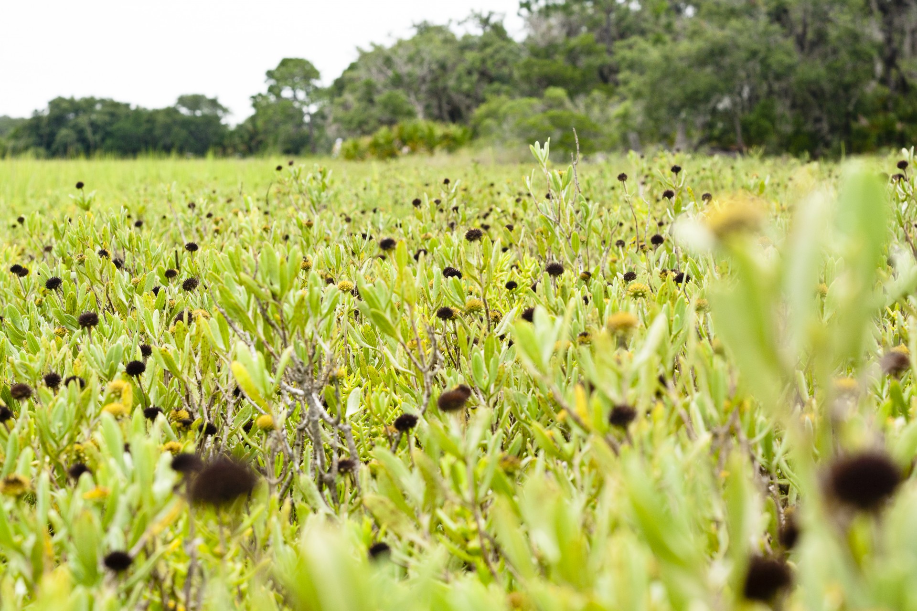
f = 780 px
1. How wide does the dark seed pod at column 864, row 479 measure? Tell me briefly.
Close to 1.7 centimetres.
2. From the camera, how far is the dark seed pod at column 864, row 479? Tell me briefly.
Depth: 18.2 centimetres.
